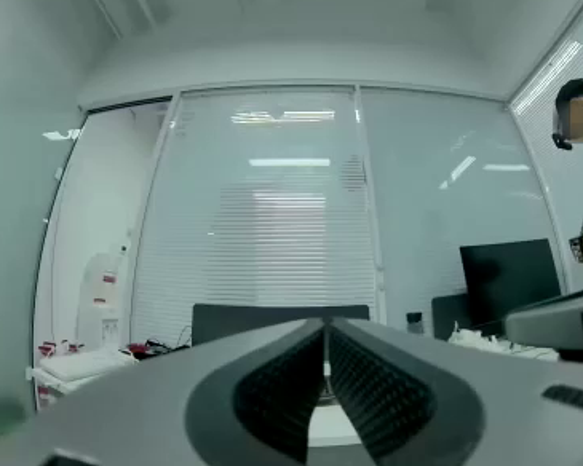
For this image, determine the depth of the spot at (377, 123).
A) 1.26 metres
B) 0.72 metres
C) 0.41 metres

A

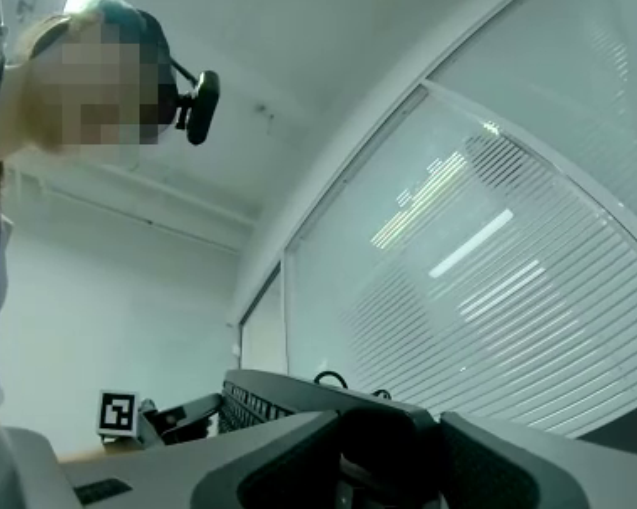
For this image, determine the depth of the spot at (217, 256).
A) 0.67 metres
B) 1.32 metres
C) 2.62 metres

C

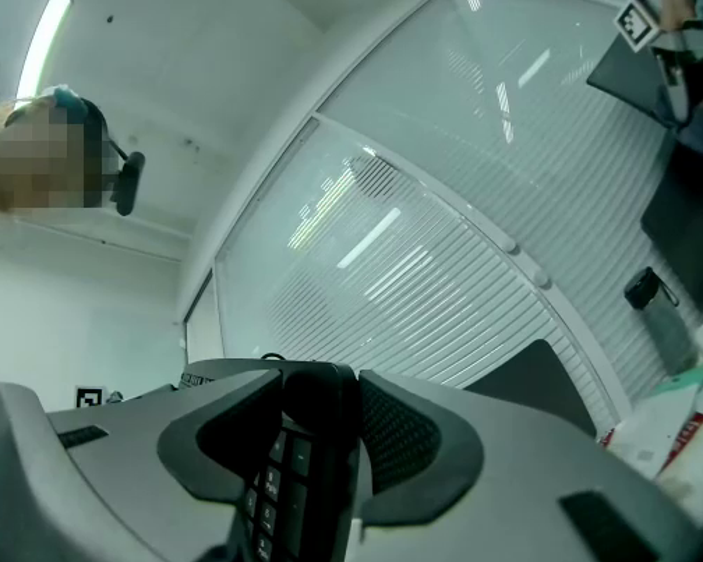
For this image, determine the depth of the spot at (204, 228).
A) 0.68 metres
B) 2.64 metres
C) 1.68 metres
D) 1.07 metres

C

